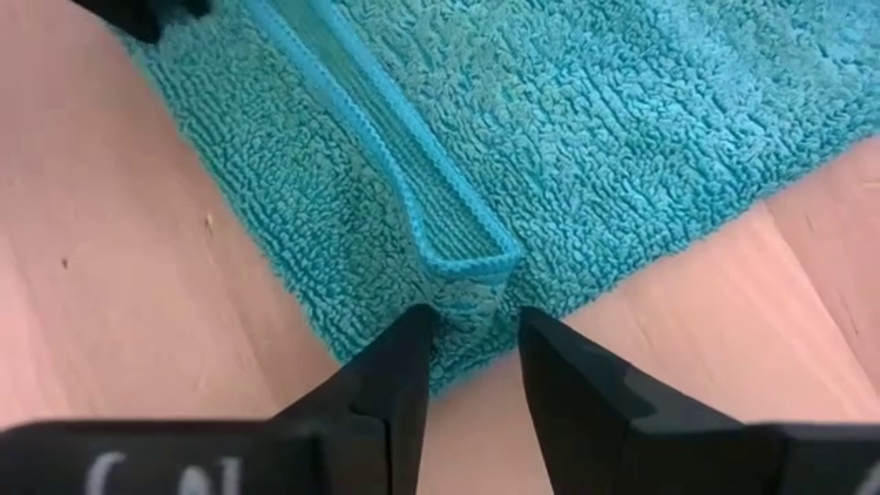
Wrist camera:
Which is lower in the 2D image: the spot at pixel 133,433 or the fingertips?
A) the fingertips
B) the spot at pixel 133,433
B)
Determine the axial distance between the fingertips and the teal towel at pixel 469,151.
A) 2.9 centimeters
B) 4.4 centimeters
A)
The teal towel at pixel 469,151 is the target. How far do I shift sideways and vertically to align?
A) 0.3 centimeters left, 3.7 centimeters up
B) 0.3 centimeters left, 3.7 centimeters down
A)
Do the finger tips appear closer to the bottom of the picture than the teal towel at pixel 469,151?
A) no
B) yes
B)
